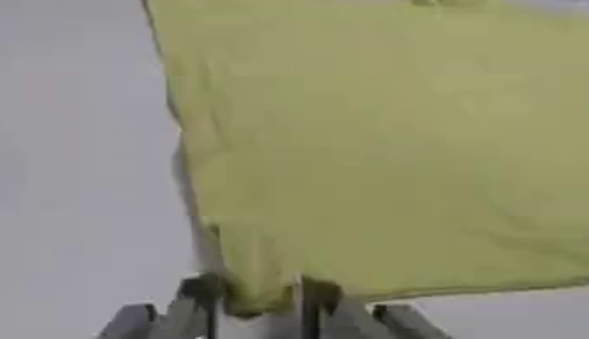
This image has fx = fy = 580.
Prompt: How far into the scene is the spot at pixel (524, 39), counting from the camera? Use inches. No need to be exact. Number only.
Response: 20

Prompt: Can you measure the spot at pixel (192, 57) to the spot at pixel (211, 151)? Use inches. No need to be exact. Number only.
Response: 5

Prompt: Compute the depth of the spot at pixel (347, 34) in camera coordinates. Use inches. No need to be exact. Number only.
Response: 19

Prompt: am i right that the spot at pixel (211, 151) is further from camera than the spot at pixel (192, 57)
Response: no

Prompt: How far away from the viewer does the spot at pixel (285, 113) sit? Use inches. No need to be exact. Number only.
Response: 13

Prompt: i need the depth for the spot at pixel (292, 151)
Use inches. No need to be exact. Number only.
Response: 12

